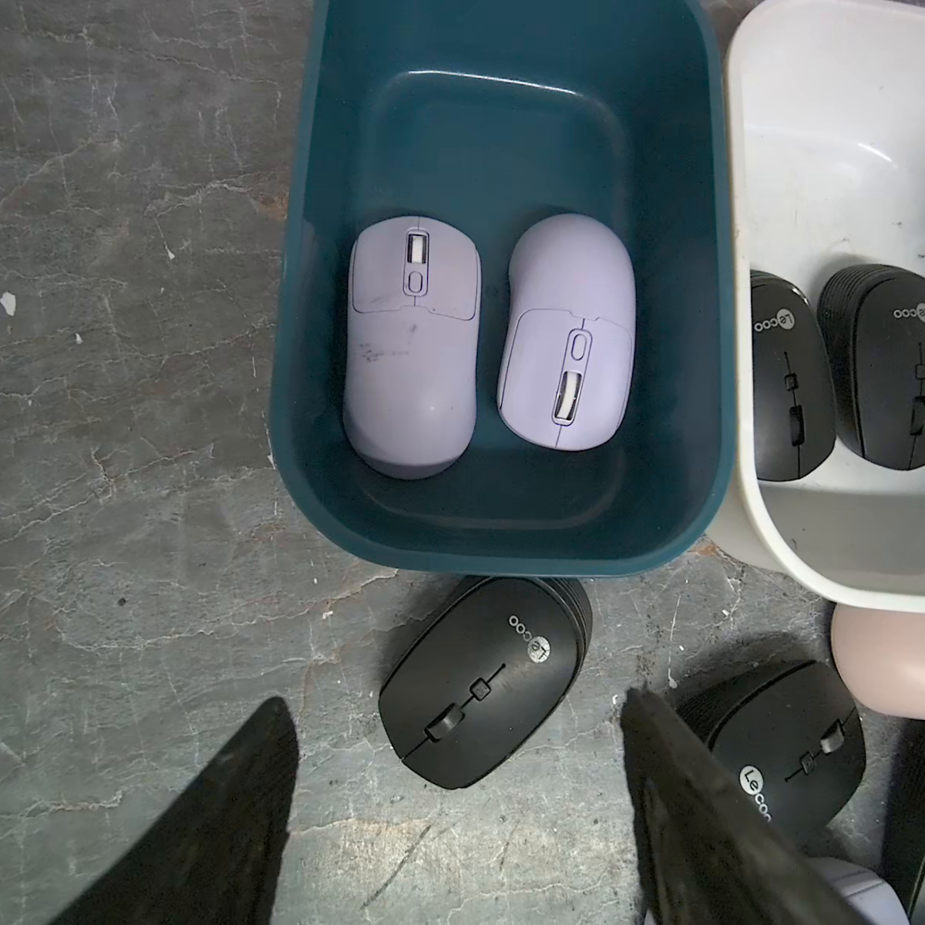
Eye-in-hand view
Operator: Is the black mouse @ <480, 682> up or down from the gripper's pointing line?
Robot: Go down.
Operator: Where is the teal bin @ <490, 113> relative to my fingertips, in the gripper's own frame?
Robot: Go 0.015 m to the right, 0.109 m up and 0.249 m forward.
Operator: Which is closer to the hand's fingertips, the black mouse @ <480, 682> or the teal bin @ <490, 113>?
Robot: I'd say the black mouse.
